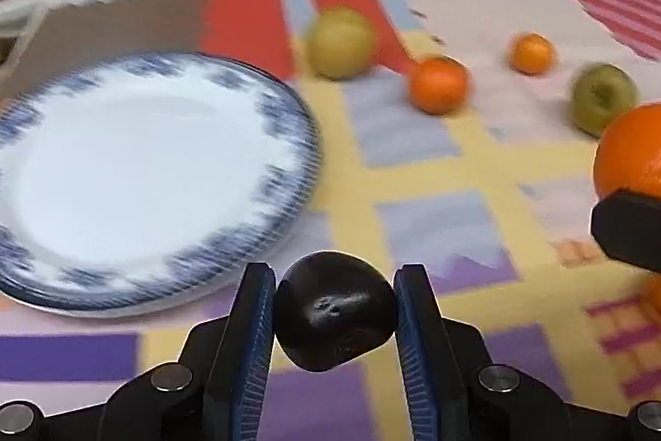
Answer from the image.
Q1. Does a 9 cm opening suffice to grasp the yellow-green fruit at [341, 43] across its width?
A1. yes

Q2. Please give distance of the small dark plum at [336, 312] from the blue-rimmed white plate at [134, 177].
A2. 20.3 cm

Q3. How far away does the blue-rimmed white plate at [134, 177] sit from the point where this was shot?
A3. 28.2 cm

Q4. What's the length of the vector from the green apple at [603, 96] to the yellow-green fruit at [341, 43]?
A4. 17.5 cm

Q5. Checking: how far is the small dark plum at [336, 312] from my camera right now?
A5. 11.5 cm

